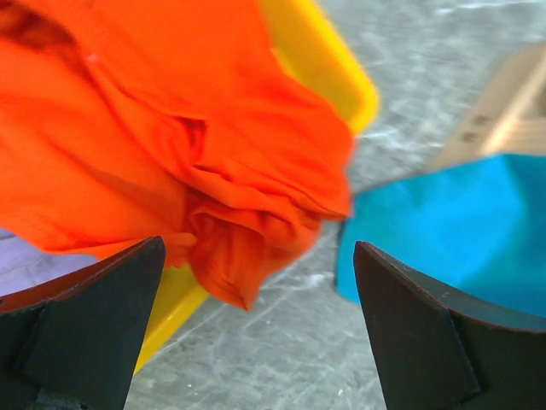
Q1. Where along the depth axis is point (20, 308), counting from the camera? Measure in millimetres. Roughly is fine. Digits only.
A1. 69

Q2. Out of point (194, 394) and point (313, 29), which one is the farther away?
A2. point (194, 394)

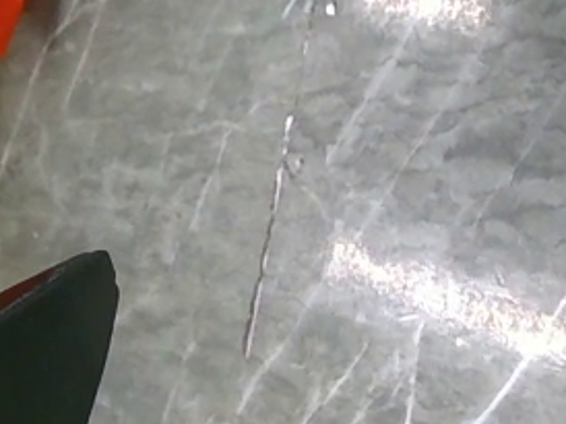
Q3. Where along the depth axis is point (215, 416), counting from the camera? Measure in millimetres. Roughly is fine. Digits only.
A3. 363

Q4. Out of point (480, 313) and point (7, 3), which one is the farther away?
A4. point (7, 3)

